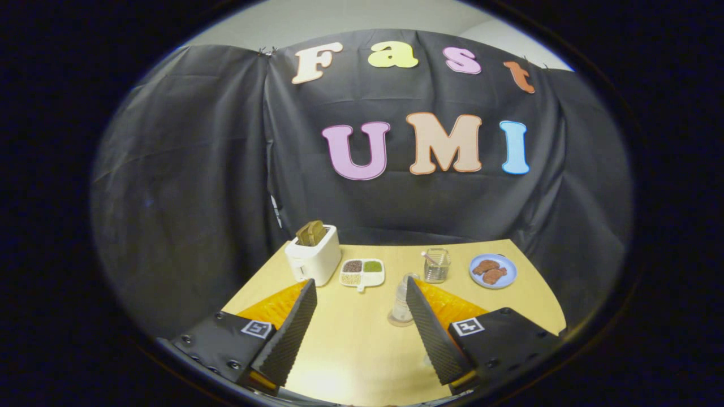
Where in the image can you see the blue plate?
(493,270)
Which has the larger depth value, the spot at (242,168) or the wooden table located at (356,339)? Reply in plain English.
The more distant is the spot at (242,168).
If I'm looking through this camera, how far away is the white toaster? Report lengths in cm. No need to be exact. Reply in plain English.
Roughly 51 centimeters from the viewpoint.
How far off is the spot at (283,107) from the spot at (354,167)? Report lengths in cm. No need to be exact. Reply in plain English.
They're about 53 centimeters apart.
